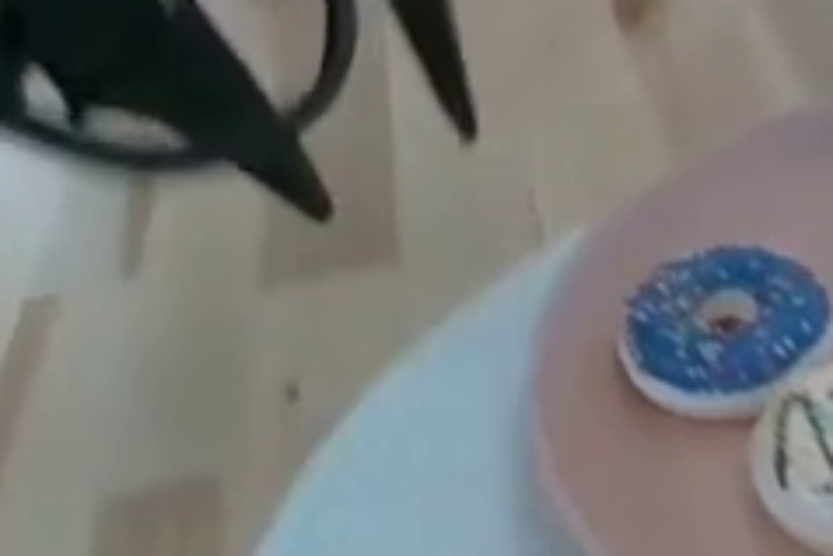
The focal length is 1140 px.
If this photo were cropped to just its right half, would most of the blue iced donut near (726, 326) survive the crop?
yes
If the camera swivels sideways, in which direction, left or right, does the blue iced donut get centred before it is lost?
right
